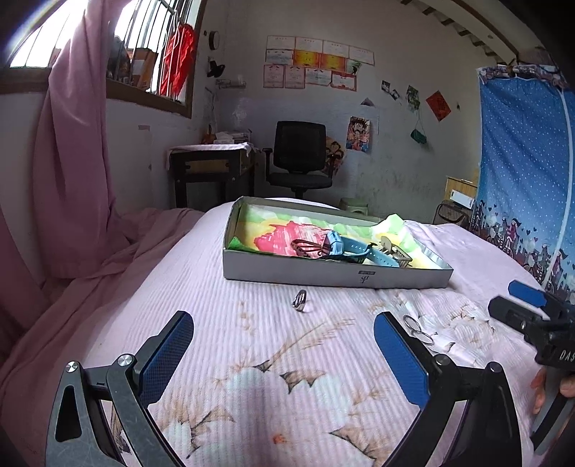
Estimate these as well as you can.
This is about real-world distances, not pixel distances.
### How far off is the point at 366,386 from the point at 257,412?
7.3 centimeters.

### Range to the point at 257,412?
10.6 centimeters.

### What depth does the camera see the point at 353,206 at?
185.5 centimeters.

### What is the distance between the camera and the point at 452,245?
52.4 centimeters.

